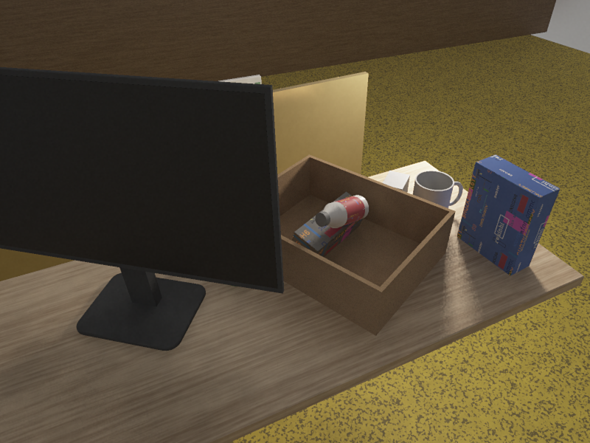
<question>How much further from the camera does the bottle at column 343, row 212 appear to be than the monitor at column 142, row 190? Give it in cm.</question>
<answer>22.3 cm</answer>
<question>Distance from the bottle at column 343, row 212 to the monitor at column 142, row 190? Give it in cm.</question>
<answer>41.1 cm</answer>
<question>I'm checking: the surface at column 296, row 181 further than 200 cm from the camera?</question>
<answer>No</answer>
